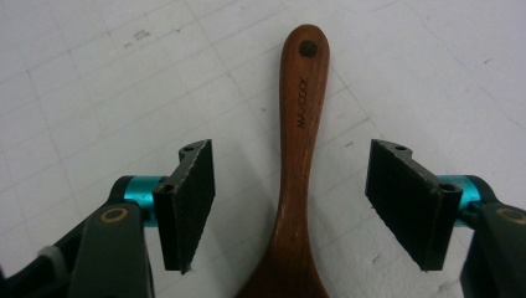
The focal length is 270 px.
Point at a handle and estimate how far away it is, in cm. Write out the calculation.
Position in the image: (305, 47)
Edges: (285, 217), (309, 25)
Apparent size = sqrt((309 - 285)^2 + (217 - 25)^2) = 193 px
Physical size: about 9.3 cm
Distance from the camera = focal length * physical size / apparent size = 270 * 9.3 / 193 = 13.0 cm
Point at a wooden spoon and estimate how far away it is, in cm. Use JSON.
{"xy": [285, 277], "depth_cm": 10.7}
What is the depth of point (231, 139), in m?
0.129
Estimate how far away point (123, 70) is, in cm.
14.2
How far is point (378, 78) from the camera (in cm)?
13.4
